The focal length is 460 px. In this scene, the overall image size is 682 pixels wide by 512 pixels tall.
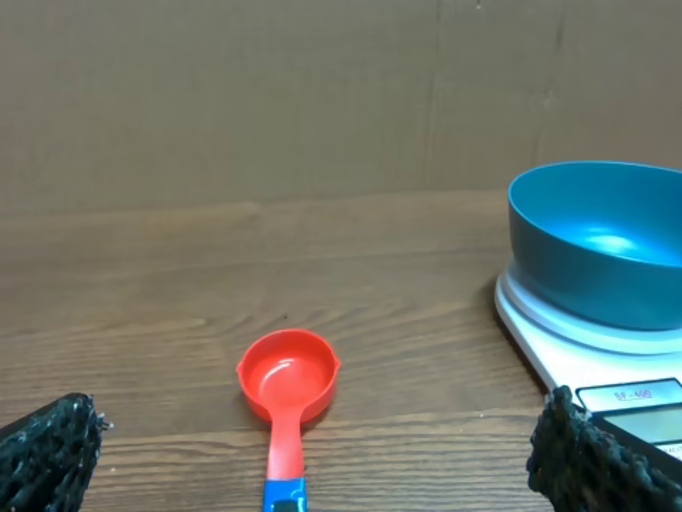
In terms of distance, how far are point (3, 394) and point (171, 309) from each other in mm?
137

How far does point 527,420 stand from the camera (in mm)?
297

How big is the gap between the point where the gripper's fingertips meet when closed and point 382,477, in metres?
0.195

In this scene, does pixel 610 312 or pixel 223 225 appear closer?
pixel 610 312

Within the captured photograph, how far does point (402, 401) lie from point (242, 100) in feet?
1.314

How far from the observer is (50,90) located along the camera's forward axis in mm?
520

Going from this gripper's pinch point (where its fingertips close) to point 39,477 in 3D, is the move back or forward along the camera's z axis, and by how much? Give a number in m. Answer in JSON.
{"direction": "back", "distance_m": 0.019}

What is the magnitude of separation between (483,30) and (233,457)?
0.509 meters

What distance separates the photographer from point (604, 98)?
1.915 ft

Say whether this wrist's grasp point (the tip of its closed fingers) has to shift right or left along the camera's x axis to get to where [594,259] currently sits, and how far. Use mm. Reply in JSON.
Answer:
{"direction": "right", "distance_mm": 156}

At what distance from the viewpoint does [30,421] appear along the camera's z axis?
7.6 cm

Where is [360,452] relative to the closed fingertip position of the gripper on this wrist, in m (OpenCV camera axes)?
(0.016, 0.085, 0.183)

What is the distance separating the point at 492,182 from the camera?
0.629m

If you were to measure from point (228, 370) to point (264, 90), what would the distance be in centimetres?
34.6

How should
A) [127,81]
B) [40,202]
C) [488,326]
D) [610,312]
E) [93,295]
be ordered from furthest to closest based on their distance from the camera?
1. [40,202]
2. [127,81]
3. [93,295]
4. [488,326]
5. [610,312]

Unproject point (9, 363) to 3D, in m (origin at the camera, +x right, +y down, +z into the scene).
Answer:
(-0.261, 0.084, 0.350)

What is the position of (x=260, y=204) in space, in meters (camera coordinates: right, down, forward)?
(-0.106, -0.068, 0.603)

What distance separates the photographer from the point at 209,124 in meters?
0.557

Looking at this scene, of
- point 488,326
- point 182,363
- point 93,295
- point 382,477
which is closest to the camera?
point 382,477

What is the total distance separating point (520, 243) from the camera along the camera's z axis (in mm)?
333

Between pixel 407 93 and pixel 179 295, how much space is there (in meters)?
0.353

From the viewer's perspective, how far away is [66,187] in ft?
1.909

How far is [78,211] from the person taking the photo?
599mm

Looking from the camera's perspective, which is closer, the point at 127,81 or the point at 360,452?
the point at 360,452

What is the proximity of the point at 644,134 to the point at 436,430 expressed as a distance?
53.6 centimetres

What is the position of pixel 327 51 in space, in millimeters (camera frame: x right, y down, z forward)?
(-16, -233, 527)
